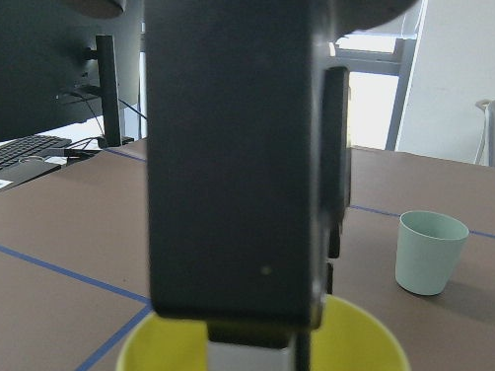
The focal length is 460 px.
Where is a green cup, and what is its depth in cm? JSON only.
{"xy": [415, 274], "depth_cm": 53.9}
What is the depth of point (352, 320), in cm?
14.1
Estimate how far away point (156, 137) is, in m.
0.08
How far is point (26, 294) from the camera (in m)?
0.52
